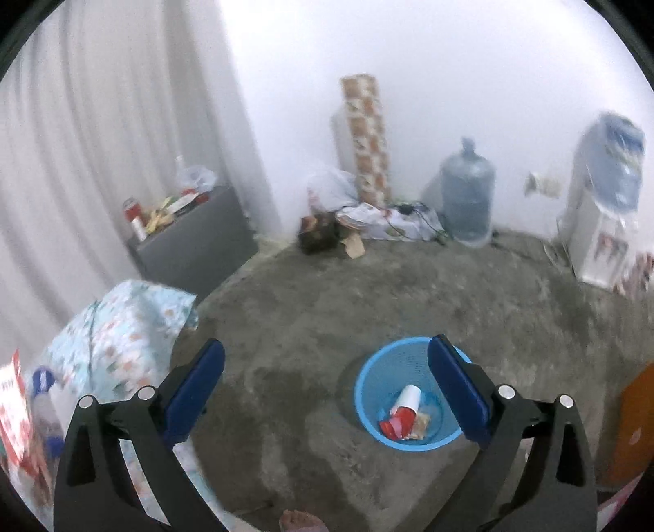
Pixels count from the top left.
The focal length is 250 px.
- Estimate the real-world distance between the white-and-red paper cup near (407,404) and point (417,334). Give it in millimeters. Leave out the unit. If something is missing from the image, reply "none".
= 275
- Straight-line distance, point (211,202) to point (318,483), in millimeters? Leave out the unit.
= 1129
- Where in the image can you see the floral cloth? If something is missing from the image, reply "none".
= (123,332)
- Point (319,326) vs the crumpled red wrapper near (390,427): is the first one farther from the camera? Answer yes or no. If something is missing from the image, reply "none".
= yes
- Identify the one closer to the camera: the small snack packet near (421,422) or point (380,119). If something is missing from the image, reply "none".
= small snack packet near (421,422)
